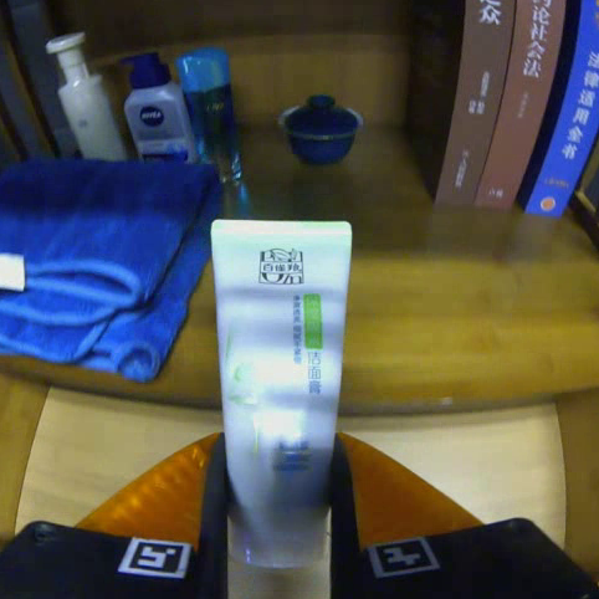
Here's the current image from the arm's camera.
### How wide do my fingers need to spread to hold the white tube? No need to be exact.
Something like 3 cm.

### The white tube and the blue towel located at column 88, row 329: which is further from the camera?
The farther one is the blue towel.

